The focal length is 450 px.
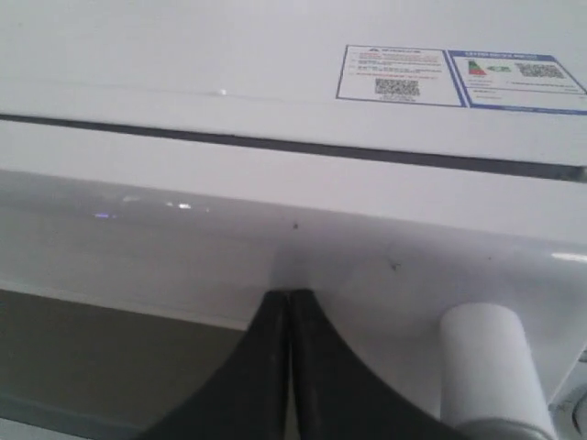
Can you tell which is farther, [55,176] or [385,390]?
[55,176]

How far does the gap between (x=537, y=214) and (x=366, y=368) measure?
5.4 cm

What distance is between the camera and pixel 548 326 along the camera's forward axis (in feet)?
0.35

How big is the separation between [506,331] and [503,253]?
0.66 inches

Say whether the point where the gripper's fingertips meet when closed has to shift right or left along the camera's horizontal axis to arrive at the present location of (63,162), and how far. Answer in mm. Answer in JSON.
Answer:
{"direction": "left", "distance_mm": 59}

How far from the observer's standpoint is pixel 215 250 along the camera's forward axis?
0.12 m

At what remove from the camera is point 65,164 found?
11.8 cm

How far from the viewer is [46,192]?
4.63 inches

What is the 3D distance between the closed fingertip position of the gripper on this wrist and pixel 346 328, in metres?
0.01

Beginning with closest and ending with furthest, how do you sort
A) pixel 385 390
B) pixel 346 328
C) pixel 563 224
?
pixel 385 390 < pixel 563 224 < pixel 346 328

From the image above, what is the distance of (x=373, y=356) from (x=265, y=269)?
0.129 ft

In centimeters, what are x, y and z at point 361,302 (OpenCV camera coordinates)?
(1.8, 2.6, 11.4)

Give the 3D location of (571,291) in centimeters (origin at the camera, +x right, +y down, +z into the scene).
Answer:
(6.1, 2.0, 9.9)

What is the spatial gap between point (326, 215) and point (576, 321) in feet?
0.20

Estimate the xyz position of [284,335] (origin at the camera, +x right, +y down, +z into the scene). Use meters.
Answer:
(-0.001, 0.028, 0.094)

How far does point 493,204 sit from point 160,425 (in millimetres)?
82

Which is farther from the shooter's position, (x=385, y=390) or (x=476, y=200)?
(x=476, y=200)

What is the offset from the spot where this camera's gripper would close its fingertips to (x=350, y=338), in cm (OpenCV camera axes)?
(1.6, 0.6, 0.2)

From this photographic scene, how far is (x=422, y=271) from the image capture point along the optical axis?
4.11 inches

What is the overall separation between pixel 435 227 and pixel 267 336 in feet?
0.14

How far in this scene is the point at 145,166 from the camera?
117 millimetres

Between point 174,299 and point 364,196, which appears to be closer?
point 364,196

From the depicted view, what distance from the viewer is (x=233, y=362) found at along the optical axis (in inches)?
3.20

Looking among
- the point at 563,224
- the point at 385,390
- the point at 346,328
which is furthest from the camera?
the point at 346,328

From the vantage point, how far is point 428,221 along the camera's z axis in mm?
100

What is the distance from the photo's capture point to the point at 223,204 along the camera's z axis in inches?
4.27
